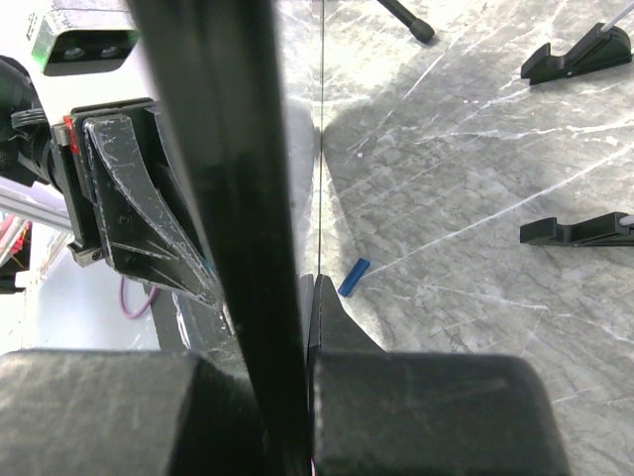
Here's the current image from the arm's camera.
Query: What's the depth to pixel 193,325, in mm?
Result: It's roughly 508 mm from the lens.
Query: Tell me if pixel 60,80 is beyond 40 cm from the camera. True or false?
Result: false
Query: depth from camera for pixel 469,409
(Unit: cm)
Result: I'd estimate 3.2 cm.
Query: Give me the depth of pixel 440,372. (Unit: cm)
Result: Approximately 3.4 cm.
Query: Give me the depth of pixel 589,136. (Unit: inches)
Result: 11.6 in from the camera.
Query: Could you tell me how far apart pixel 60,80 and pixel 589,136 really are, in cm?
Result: 35.4 cm
